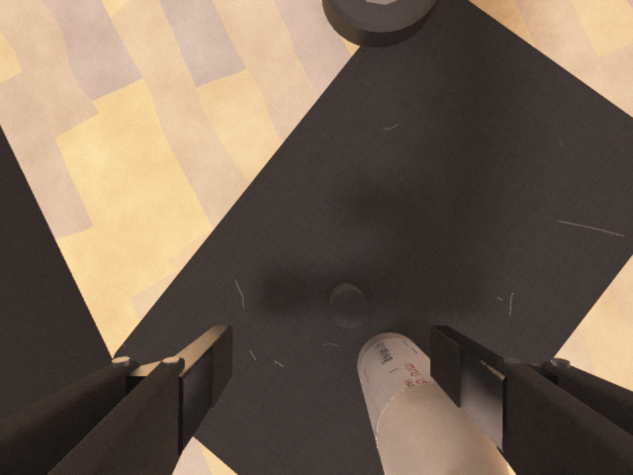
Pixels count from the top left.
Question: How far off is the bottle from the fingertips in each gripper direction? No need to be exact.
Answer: Right by 33 millimetres, down by 18 millimetres, back by 22 millimetres.

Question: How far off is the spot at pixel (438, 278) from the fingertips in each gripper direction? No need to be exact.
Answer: Right by 86 millimetres, up by 22 millimetres, forward by 87 millimetres.

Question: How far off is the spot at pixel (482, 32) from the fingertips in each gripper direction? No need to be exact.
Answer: Right by 123 millimetres, up by 213 millimetres, forward by 93 millimetres.

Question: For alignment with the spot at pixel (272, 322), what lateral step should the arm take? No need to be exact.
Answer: Left by 39 millimetres.

